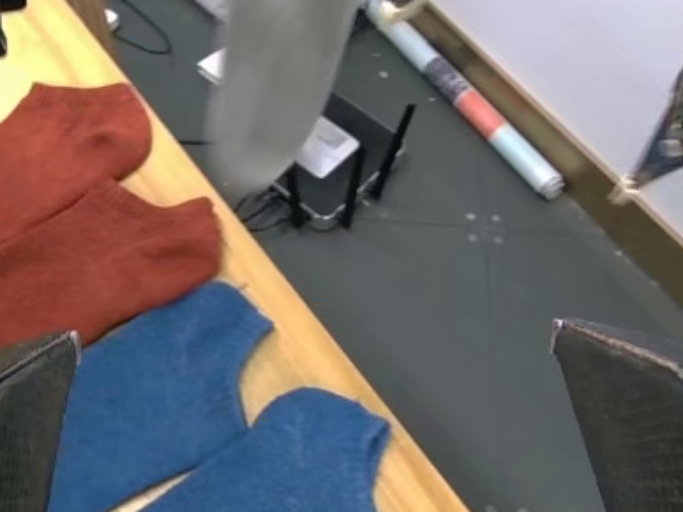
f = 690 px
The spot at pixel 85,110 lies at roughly 0.450 metres from the camera.
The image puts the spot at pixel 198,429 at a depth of 0.350 metres.
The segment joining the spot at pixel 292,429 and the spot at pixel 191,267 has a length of 0.112 metres.
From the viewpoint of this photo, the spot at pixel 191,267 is 0.398 metres away.
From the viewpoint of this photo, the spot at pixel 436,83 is 1.389 metres away.
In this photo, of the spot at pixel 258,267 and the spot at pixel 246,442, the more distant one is the spot at pixel 258,267.
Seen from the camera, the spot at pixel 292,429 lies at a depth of 0.357 metres.
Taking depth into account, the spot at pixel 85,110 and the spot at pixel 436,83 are 1.031 metres apart.
